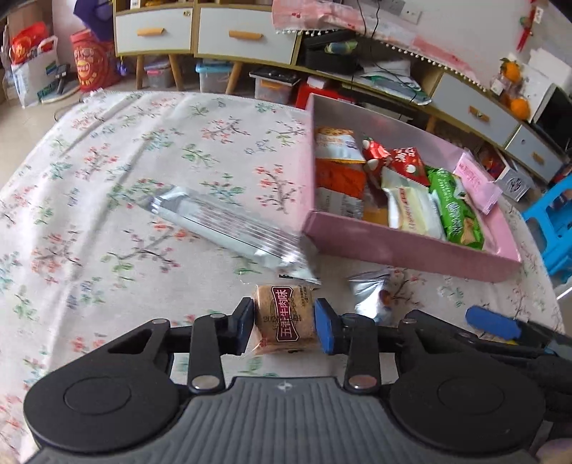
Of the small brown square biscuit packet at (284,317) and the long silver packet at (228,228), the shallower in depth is the small brown square biscuit packet.
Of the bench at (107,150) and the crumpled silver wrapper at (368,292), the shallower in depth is the crumpled silver wrapper.
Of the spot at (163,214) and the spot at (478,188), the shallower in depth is the spot at (163,214).
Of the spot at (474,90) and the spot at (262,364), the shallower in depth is the spot at (262,364).
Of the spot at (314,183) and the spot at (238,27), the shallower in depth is the spot at (314,183).
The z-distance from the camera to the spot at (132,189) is 8 inches.
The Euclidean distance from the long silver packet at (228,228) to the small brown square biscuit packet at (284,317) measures 3 inches.
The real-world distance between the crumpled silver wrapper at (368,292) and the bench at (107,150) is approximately 12 inches.
